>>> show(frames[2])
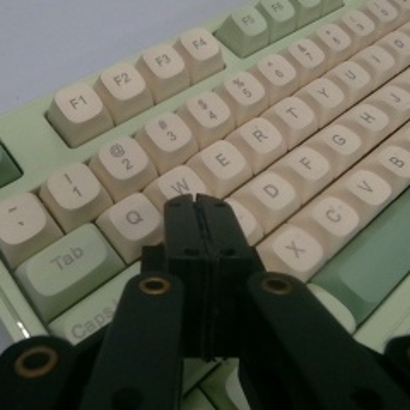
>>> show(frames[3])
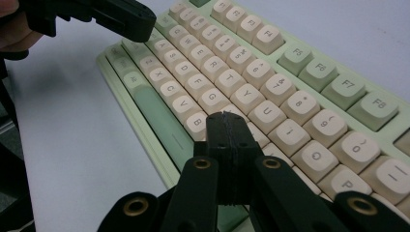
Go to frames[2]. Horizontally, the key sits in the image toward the left.
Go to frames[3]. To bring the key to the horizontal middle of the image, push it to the left.
